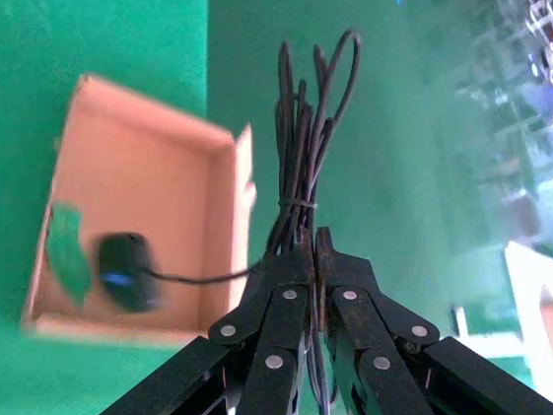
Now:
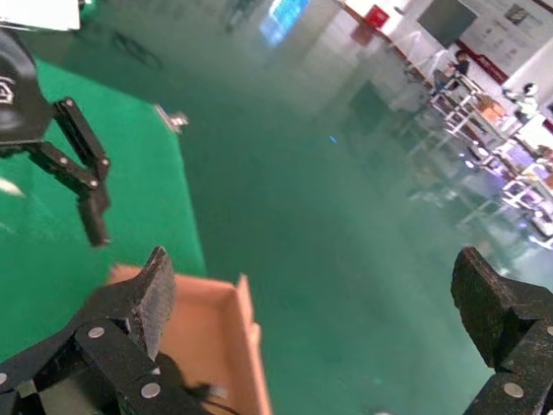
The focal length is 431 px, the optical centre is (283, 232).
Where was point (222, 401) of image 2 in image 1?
[190, 268]
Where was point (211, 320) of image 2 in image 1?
[198, 172]
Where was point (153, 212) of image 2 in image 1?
[153, 18]
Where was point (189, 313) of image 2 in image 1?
[173, 158]
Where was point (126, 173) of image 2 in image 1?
out of view
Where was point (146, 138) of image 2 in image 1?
out of view
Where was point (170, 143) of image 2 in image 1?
out of view
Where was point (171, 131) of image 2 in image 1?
out of view
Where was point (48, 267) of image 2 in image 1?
out of view
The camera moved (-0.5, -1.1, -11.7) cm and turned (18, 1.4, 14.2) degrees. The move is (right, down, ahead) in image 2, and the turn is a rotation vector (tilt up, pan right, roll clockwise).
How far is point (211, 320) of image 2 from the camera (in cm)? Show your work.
In image 1: (198, 172)
Lens distortion: small
With the camera's turn undone = (198, 172) rotated by (-18, -1.4, -14.2) degrees = (190, 332)
Shift in x = 190 - 211 = -21 px
Pixels from centre = 190 - 283 = -93 px
Depth = (focal length * move right - pixels from centre * move ahead) / shift = (431 * (-0.5) - (-93) * (-11.7)) / (-21) = (-215.5 - 1088.1) / (-21) = -1303.6 / (-21) = 62.1 cm
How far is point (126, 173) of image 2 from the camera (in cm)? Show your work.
In image 1: out of view, so can't triangulate
Depth by eye ~ 71.5 cm
